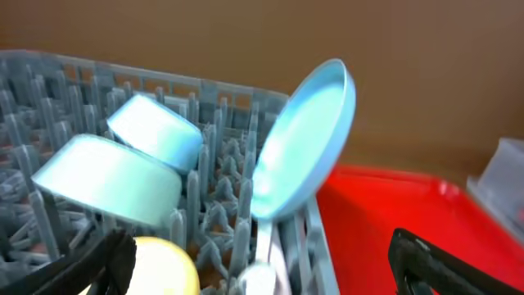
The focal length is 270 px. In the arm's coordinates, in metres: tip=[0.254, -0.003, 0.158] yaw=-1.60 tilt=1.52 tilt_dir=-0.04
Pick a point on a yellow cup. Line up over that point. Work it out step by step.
Yellow cup: at (164, 273)
Going straight down, the gripper lands: below the picture
Offset right in the picture ≈ -0.038 m
Offset up in the picture ≈ 0.014 m
Picture right, in the arm's axes = (cos(yaw), sin(yaw)) = (cos(-1.60), sin(-1.60)) = (-0.029, -1.000)
Picture up, in the arm's axes = (-sin(yaw), cos(yaw)) = (1.000, -0.029)
Move = offset right · picture right + offset up · picture up = -0.038 · (-0.029, -1.000) + 0.014 · (1.000, -0.029) = (0.015, 0.038) m
Goal = tip + move = (0.254, -0.003) + (0.015, 0.038) = (0.269, 0.035) m
Length of the move = √(0.015² + 0.038²) = 0.041 m
Lined up before moving (within 0.02 m)? 0.041 ≥ 0.02, so no
